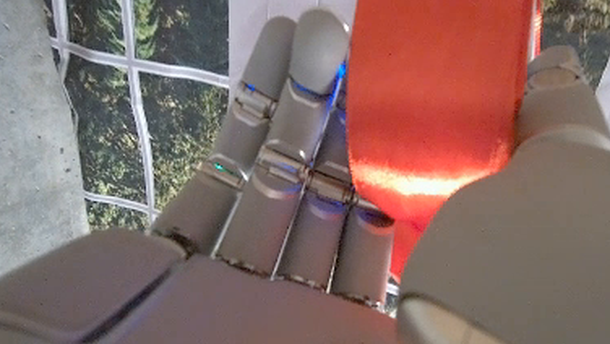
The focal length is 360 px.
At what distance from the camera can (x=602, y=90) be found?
30.3 cm

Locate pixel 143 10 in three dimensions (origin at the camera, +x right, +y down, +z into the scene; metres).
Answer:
(-0.185, -0.174, 0.465)

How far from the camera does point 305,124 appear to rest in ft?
0.36

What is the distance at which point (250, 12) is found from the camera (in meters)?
0.42

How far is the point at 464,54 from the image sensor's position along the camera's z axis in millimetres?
77

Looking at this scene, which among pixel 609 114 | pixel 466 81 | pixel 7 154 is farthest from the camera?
pixel 7 154

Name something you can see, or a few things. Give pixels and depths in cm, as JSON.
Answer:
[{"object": "ribbon", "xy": [446, 44], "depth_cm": 7.8}]

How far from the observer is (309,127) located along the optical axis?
4.32 inches

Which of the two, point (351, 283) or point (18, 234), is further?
point (18, 234)

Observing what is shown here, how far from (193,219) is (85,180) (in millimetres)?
568

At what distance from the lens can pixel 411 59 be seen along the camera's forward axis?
0.272 feet

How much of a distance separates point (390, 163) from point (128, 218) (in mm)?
580

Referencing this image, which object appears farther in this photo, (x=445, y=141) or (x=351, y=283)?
(x=351, y=283)

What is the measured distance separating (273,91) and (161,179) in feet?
1.54

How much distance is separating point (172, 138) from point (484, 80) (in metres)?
0.49

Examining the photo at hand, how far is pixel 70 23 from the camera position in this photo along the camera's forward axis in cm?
51.3

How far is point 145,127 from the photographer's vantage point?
523mm

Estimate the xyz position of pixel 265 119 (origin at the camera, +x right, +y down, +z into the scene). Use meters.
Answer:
(-0.012, -0.015, 0.117)
